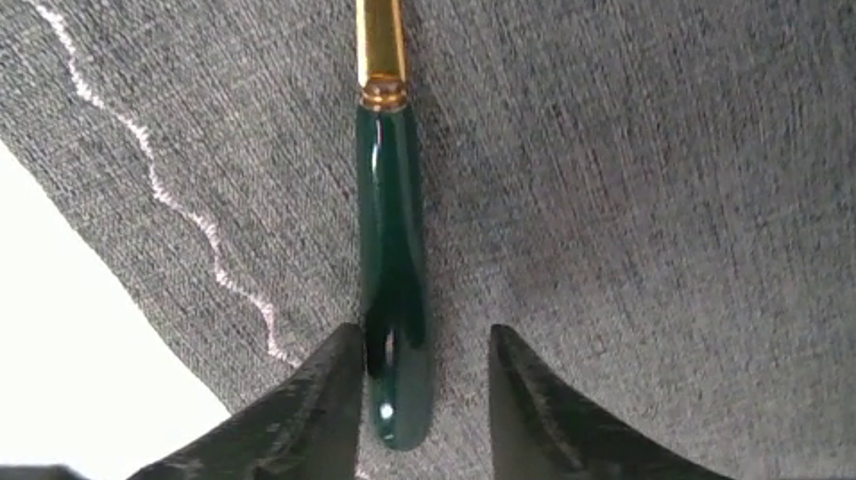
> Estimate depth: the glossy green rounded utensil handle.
It's roughly 14.5 centimeters from the lens.
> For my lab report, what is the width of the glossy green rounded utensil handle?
It measures about 1.3 centimeters.
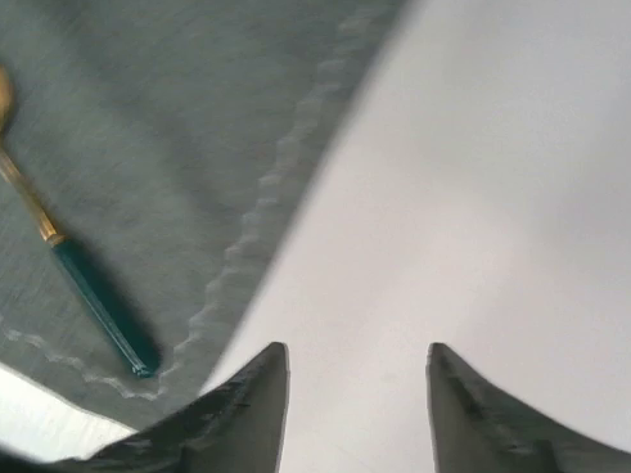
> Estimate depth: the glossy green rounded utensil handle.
It's roughly 27.1 centimeters from the lens.
